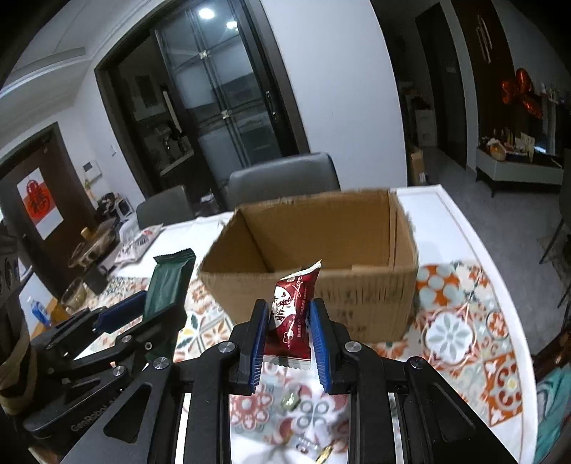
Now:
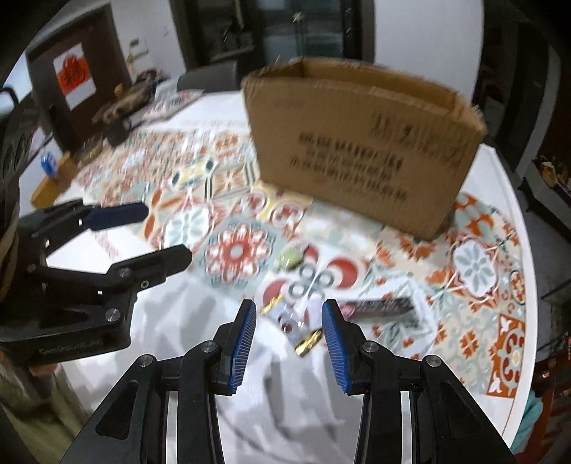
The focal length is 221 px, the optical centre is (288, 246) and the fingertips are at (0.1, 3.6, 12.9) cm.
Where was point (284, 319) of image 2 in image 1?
[301, 446]
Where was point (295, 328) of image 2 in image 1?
[311, 450]
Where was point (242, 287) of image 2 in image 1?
[261, 430]
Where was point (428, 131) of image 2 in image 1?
[365, 290]
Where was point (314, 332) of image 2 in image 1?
[325, 448]
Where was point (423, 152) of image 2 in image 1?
[367, 302]
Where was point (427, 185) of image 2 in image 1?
[380, 317]
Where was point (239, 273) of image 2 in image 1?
[255, 420]
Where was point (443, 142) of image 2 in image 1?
[381, 292]
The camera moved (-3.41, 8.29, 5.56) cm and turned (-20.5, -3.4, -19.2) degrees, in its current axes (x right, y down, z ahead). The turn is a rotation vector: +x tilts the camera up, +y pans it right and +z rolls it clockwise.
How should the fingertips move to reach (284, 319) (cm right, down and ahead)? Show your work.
In image 1: (301, 446)
Lens distortion: too large to triangulate
Depth ≈ 18.3 cm
Right of the camera ≈ -0.4 cm
Down from the camera ≈ 6.3 cm
Offset = (right, down, depth) − fingertips = (-0.4, 6.3, 18.3) − (0.1, 3.6, 12.9) = (-0.5, 2.7, 5.4) cm
Between the fingers? no
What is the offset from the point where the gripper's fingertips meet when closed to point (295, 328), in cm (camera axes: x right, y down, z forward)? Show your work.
In image 1: (311, 450)
Lens distortion: too large to triangulate
Depth ≈ 17.8 cm
Right of the camera ≈ 0.6 cm
Down from the camera ≈ 7.0 cm
Offset = (right, down, depth) − fingertips = (0.6, 7.0, 17.8) − (0.1, 3.6, 12.9) = (0.5, 3.4, 4.9) cm
Between the fingers? no
